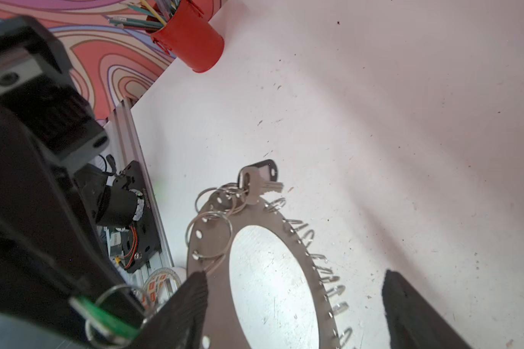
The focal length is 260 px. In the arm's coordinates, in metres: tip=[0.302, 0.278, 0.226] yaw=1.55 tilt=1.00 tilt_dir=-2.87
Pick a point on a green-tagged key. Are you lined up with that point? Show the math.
Green-tagged key: at (113, 321)
Where the gripper would land if it went straight down: (376, 284)
Error right in the image ≈ -0.056 m
Error up in the image ≈ -0.010 m
Image right, in the arm's axes = (cos(yaw), sin(yaw)) = (cos(1.55), sin(1.55)) = (0.021, 1.000)
Image up, in the arm's axes = (-sin(yaw), cos(yaw)) = (-1.000, 0.021)
Move = error right × image right + error up × image up = -0.056 × (0.021, 1.000) + (-0.010) × (-1.000, 0.021) = (0.009, -0.056) m
Target = tip + move = (0.302, 0.278) + (0.009, -0.056) = (0.311, 0.222) m
Distance to move = √(0.009² + (-0.056)²) = 0.057 m
Lined up (within 0.02 m)? 0.057 ≥ 0.02, so no
